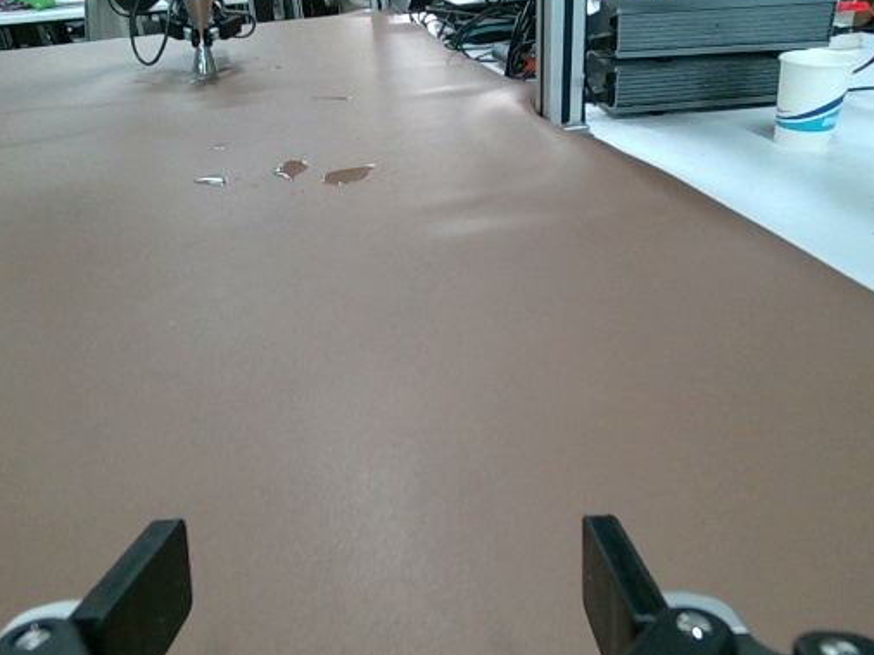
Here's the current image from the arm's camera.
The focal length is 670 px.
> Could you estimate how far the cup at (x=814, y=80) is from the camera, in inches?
Around 25.1 in.
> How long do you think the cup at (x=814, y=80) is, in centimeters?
I'd guess 9.6 cm.
